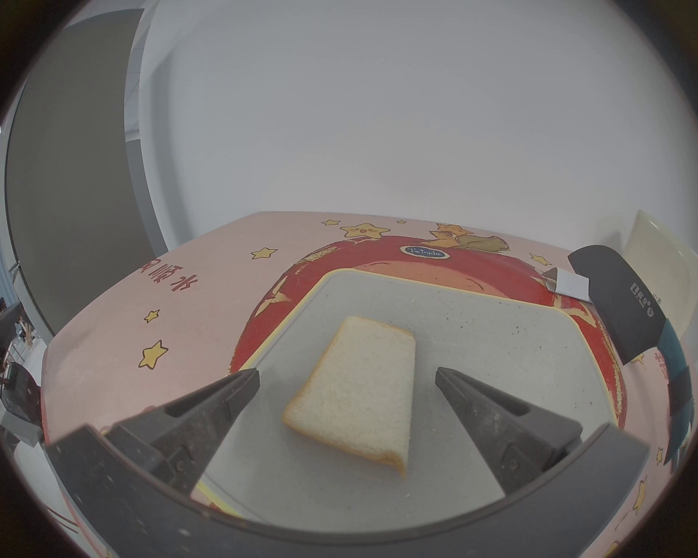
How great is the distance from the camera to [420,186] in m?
0.35

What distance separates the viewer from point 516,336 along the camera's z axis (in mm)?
115

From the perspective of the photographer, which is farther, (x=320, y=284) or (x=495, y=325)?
(x=320, y=284)

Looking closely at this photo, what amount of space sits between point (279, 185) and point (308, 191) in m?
0.09

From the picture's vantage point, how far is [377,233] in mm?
317

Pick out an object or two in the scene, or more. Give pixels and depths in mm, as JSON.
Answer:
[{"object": "grey cutting board", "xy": [481, 340], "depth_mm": 116}]

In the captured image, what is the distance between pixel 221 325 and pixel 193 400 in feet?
0.34

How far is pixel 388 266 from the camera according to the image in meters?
0.21

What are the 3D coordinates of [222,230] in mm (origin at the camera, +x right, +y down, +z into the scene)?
(-293, -114, 378)

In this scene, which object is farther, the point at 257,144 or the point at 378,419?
the point at 257,144

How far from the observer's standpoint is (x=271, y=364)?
0.356 feet

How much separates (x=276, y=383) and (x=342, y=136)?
449 millimetres

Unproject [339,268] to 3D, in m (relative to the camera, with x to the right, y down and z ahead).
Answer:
(-0.012, -0.013, 0.215)

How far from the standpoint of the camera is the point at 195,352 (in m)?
0.11

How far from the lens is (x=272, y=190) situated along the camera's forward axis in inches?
18.53

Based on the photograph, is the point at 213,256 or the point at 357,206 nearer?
the point at 213,256

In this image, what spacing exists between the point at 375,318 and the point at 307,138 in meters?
0.44

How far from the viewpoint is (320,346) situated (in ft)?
0.40
